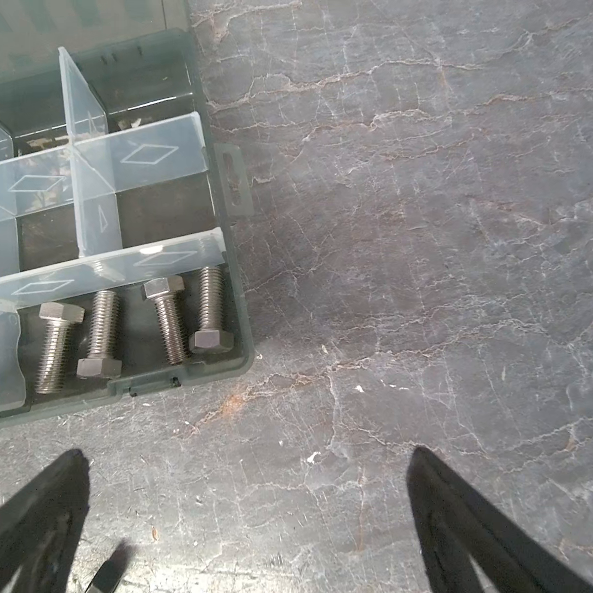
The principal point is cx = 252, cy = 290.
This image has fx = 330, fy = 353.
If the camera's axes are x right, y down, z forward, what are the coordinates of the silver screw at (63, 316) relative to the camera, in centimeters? (-11.0, 1.8, 19.8)
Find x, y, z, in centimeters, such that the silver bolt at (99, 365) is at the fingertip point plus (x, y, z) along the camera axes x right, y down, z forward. (-8.4, -0.7, 9.6)
